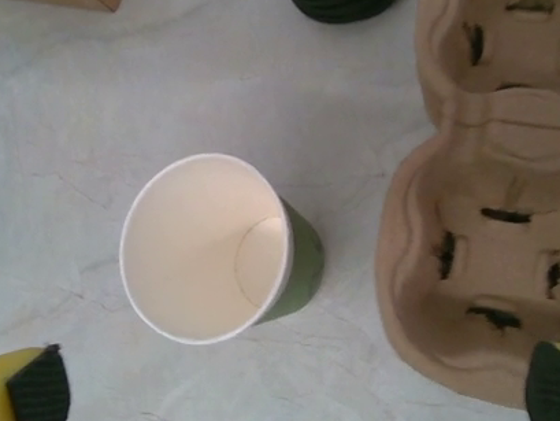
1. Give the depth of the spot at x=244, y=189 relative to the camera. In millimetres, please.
301 mm
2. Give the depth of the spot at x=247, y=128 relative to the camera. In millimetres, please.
378 mm
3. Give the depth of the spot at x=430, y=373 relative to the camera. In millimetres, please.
210 mm
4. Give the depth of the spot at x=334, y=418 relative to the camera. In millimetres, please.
324 mm
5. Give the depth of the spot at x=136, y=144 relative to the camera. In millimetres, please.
409 mm
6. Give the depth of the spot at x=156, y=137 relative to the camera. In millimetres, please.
403 mm
